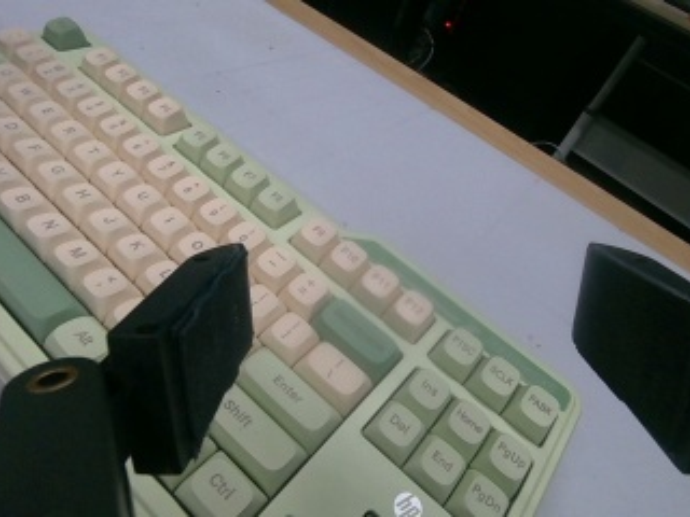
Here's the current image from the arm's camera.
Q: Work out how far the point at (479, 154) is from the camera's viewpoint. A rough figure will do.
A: The depth is 0.40 meters.
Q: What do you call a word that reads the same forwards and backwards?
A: A word that reads the same in both directions is called a palindrome.
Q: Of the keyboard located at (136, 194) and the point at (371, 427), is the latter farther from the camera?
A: no
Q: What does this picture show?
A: It shows a green and cream computer keyboard lying on a pale surface, with dark gripper fingers in the foreground.
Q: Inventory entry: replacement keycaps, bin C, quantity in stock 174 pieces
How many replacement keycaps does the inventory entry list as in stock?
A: 174 pieces
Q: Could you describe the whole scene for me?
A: A keyboard with cream and green keys sits at an angle on a pale tabletop with a wood-coloured edge. Dark gripper parts reach into view at the left and right. Beyond the table it is mostly dark, with a small red light showing.
